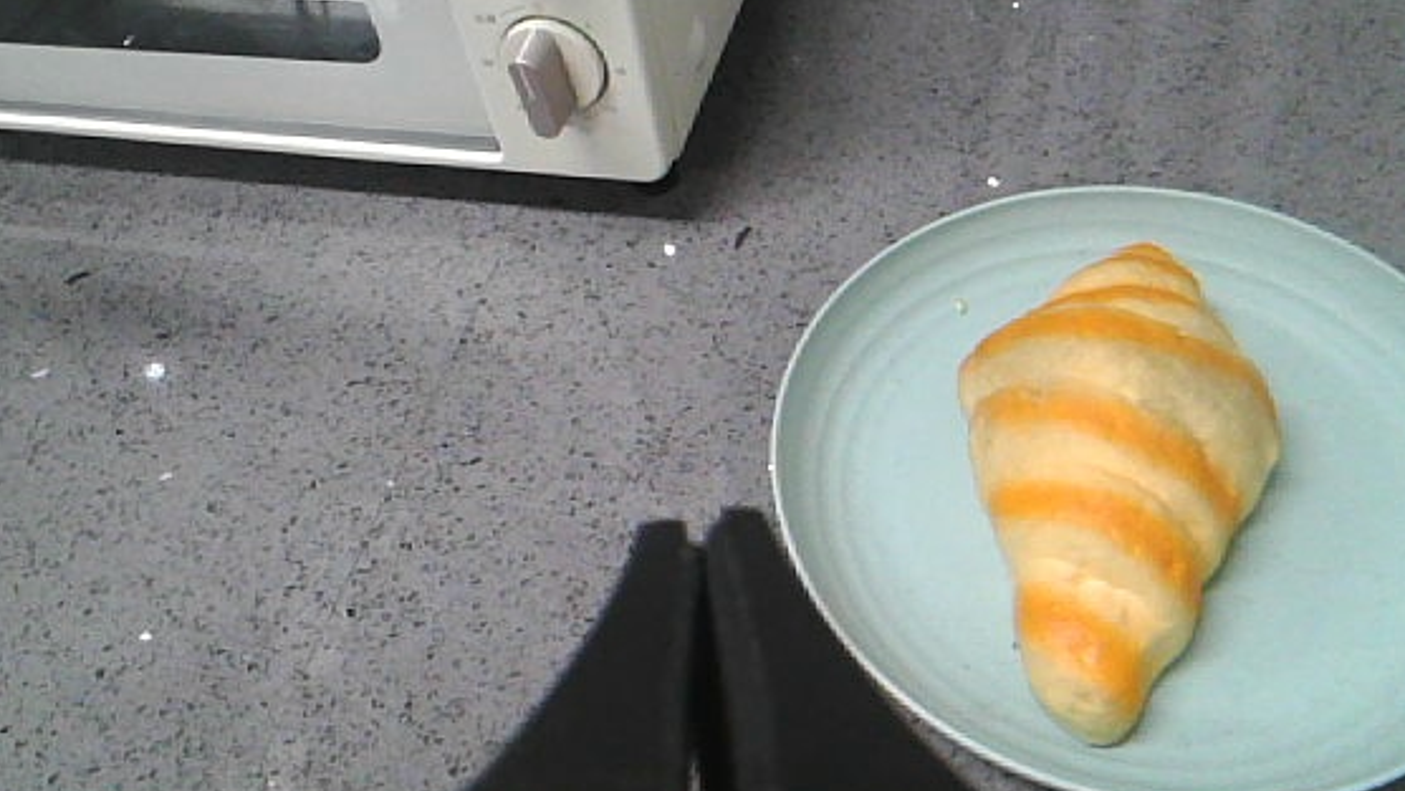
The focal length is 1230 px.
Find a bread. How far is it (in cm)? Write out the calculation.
Pixel: (1120, 418)
Edge pixels: (1081, 271), (1179, 650)
Span in the image = √((1179 − 1081)² + (650 − 271)²) = 391 px
Physical span ≈ 11.0 cm
Depth = focal length × physical span ÷ span in the image = 1230 × 11.0 ÷ 391 = 34.6 cm
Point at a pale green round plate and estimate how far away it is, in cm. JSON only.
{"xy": [1355, 640], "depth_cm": 31.2}
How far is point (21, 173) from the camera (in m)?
0.53
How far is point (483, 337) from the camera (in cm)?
43.1
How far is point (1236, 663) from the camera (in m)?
0.31
